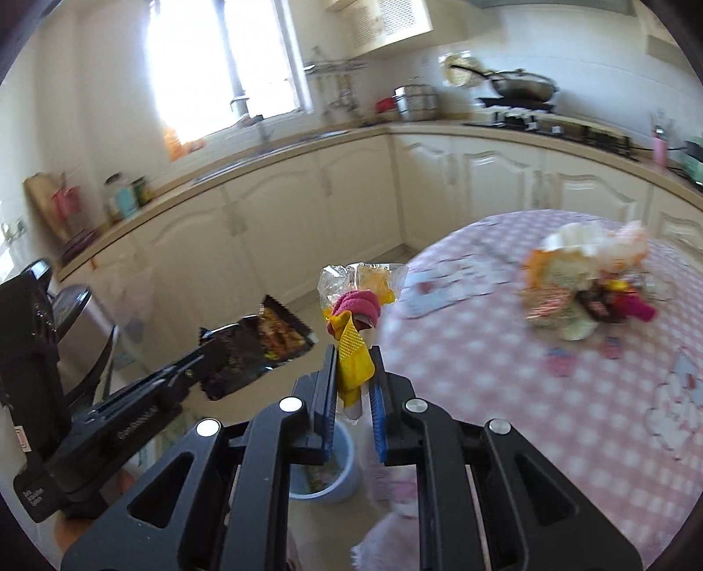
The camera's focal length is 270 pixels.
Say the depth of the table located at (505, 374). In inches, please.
Its depth is about 6.7 in.

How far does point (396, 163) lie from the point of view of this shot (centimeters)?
Looks like 131.7 cm.

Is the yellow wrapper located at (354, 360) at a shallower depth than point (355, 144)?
yes

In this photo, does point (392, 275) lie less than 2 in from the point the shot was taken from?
no

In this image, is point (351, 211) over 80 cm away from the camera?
yes

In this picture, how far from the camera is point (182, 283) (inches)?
About 39.6 in.

